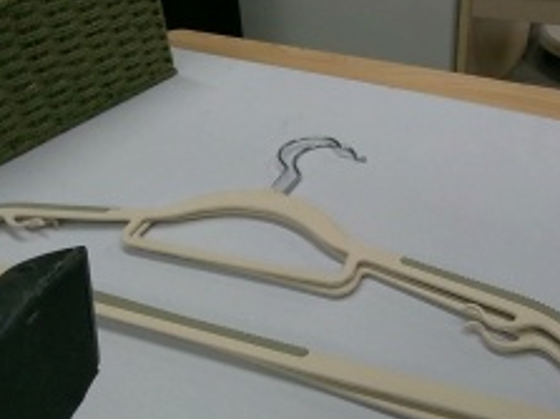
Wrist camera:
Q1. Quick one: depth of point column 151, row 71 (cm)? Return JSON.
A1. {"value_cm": 56}

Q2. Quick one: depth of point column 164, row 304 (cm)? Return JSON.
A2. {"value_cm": 30}

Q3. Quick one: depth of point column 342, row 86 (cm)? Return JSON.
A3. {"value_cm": 51}

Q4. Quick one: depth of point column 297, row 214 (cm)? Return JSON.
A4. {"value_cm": 35}

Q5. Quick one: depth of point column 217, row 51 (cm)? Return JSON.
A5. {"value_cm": 67}

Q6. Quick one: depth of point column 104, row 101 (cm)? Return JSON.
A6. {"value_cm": 52}

